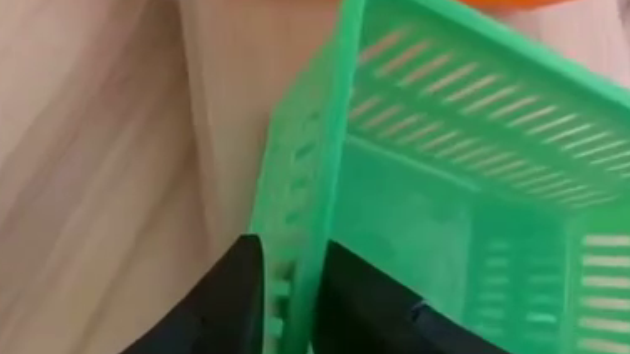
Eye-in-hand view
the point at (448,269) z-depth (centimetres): 20.5
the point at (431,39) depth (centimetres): 13.1
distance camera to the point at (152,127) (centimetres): 18.5
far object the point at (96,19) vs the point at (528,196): point at (528,196)
